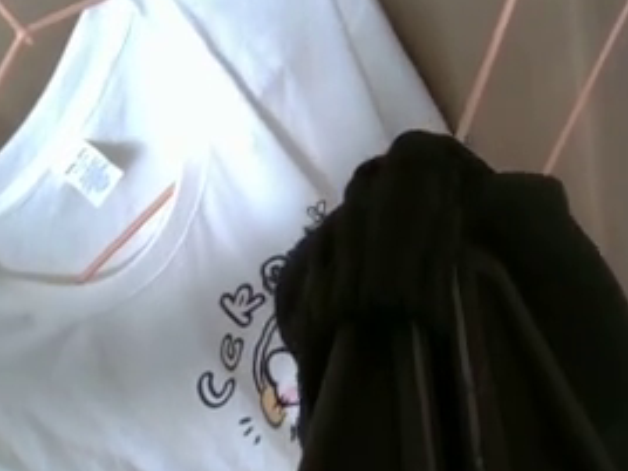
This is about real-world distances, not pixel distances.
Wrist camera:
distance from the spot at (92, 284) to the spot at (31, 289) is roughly 4.0 centimeters
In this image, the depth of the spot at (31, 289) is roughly 46.5 centimeters.
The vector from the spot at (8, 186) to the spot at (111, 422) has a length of 19.0 centimeters.
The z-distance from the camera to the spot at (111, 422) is 54.3 centimeters.
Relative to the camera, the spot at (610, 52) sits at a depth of 63.0 centimeters.
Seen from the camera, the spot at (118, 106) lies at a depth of 47.8 centimeters.
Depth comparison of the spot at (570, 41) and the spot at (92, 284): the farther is the spot at (570, 41).
